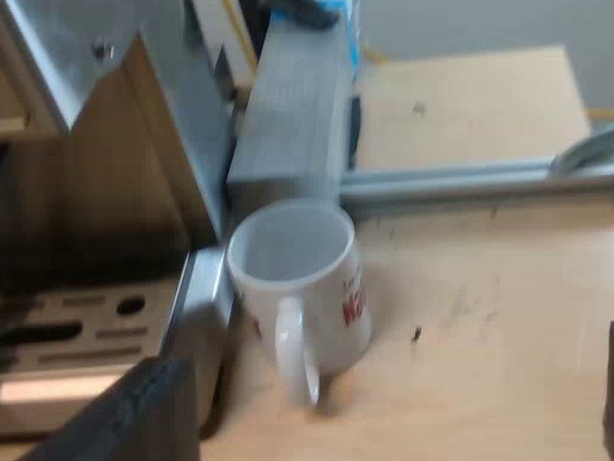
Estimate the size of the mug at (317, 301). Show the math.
Actual span ≈ 12.1 cm
Edge pixels: (269, 206), (350, 367)
Span in the image = √((350 - 269)² + (367 - 206)²) = 180 px
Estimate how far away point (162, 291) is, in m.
0.496
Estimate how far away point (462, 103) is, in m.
0.736
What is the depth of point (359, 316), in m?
0.484
